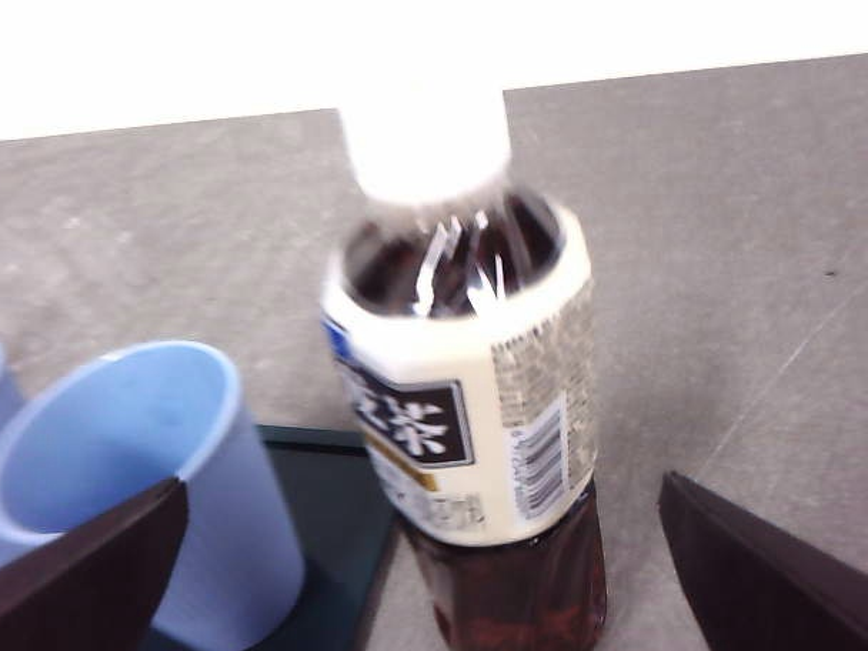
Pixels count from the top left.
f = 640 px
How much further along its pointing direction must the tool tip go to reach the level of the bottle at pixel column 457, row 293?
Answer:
13 mm
